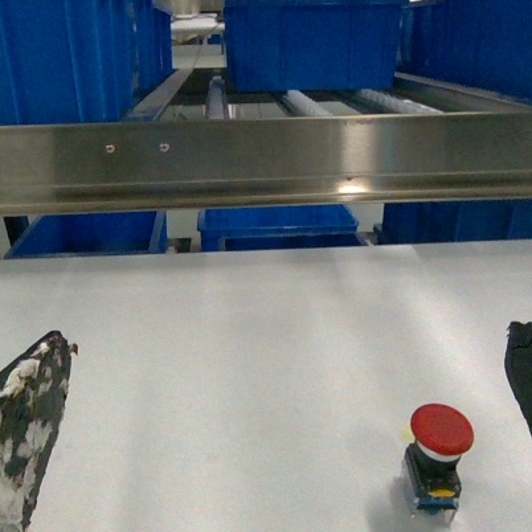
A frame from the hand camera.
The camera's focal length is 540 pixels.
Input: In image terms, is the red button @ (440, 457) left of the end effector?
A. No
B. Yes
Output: A
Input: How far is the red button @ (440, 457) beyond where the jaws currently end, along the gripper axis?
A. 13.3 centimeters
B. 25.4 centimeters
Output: A
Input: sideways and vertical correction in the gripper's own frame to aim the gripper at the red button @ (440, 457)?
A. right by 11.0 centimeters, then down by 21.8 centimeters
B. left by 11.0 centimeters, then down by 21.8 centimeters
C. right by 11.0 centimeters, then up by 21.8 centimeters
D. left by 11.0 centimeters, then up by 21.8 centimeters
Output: A
